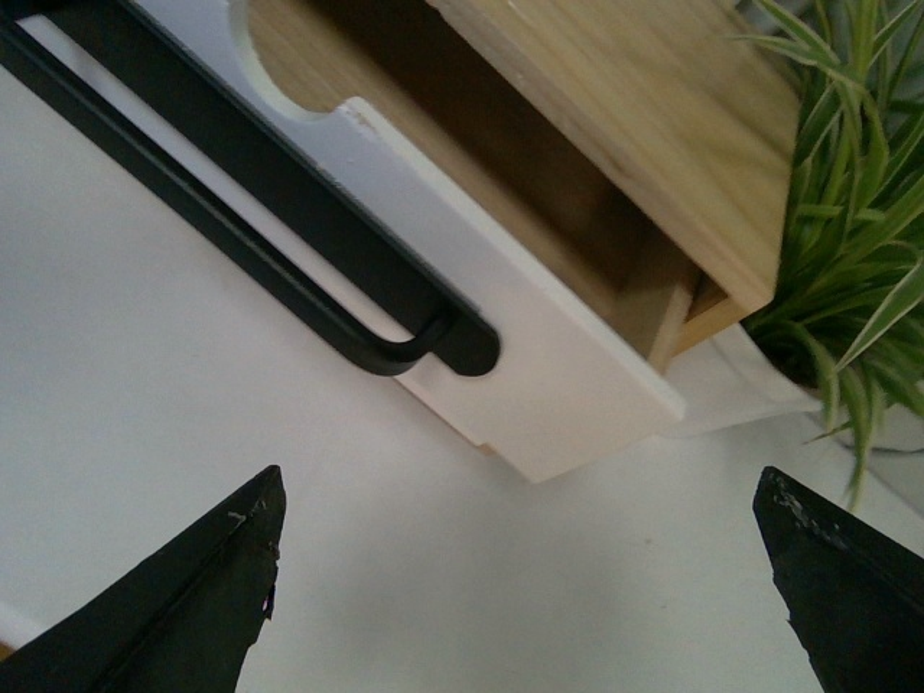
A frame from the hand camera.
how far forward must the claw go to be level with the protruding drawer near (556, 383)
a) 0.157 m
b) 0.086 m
b
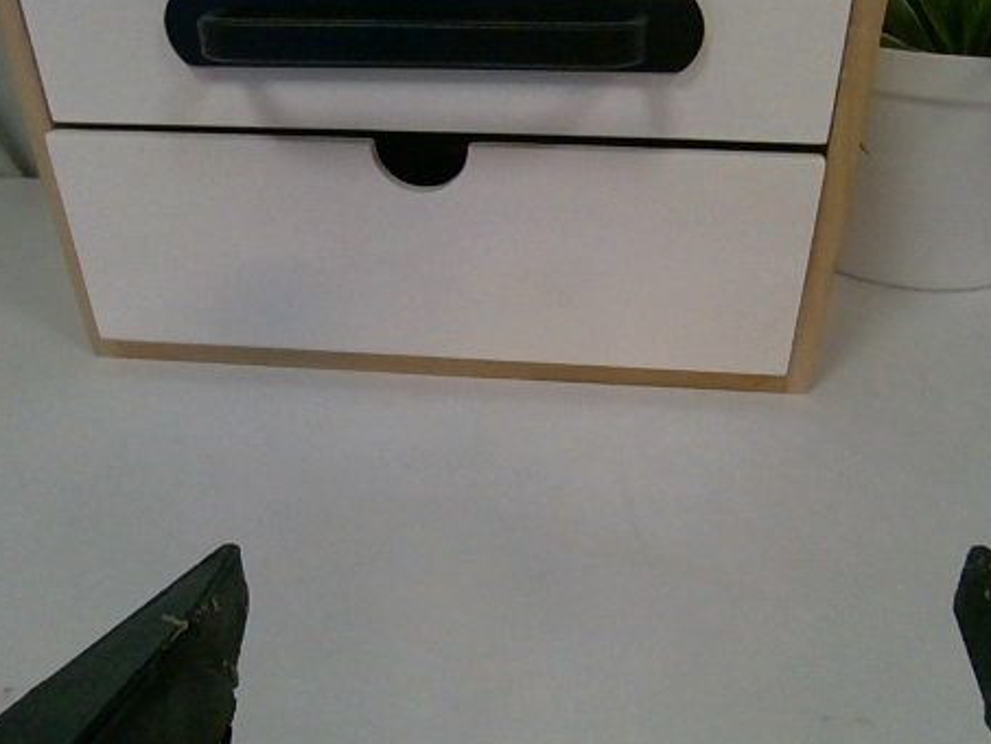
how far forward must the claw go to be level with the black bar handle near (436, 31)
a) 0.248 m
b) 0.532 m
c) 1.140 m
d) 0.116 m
a
